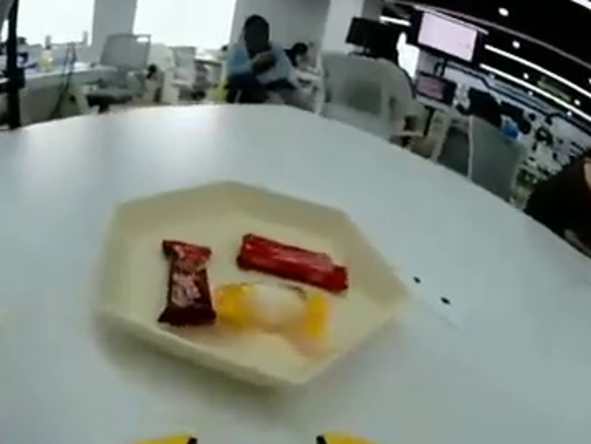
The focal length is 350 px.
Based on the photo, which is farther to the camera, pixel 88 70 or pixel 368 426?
pixel 88 70

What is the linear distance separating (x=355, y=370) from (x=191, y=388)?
0.319 ft

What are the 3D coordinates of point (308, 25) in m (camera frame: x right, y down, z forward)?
(0.340, -3.767, 5.954)

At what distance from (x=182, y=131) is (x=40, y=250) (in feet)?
1.326

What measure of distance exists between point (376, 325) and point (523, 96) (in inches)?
274.65

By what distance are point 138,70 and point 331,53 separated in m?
1.642

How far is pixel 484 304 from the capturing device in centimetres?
29.9

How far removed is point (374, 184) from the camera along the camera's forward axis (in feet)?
1.744

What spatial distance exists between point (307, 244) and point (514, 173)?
124.5 centimetres

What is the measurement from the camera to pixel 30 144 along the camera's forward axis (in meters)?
0.430

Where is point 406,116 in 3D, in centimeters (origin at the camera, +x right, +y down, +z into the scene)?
(59.1, -56.8, 174.6)

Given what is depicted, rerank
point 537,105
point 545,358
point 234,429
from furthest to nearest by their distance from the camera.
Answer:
point 537,105 → point 545,358 → point 234,429

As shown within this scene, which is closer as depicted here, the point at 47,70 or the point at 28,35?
the point at 47,70

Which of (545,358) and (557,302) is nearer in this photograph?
(545,358)

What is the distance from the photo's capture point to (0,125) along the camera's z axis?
2.584 metres

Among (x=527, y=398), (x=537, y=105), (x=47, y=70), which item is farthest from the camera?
(x=537, y=105)

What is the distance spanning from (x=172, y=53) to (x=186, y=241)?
4.614 metres

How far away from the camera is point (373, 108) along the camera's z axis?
1698 mm

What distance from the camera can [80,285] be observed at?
0.201m

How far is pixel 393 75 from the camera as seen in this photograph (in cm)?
160.4

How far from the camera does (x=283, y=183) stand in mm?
442

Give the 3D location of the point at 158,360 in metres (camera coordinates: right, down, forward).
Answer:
(-0.074, 0.074, 0.168)

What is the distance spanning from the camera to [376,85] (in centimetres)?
163.2
